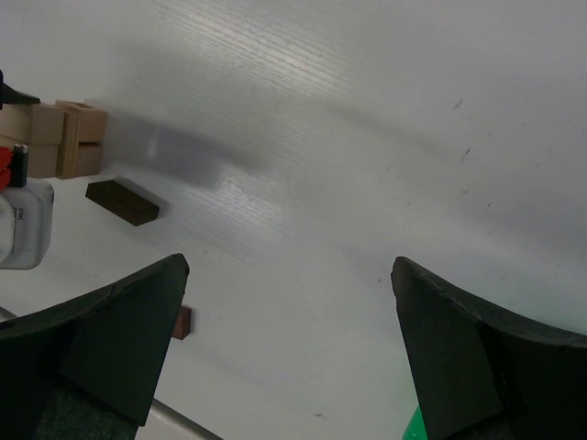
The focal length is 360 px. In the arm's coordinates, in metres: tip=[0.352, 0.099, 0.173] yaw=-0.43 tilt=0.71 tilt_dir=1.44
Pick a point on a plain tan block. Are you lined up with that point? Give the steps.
Plain tan block: pixel (29, 124)
Spot straight below the gripper: (344, 202)
Error right in the image ≈ -0.230 m
Error up in the image ≈ 0.064 m
Image right, in the arm's axes = (cos(yaw), sin(yaw)) = (cos(-0.43), sin(-0.43)) = (0.909, -0.417)
Image up, in the arm's axes = (-sin(yaw), cos(yaw)) = (0.417, 0.909)
Move = error right * image right + error up * image up = -0.230 * (0.909, -0.417) + 0.064 * (0.417, 0.909) = (-0.182, 0.154) m
Goal = tip + move = (0.352, 0.099) + (-0.182, 0.154) = (0.170, 0.253) m
Length of the move = sqrt((-0.182)^2 + 0.154^2) = 0.238 m
Lined up (within 0.02 m)? 0.238 >= 0.02, so no
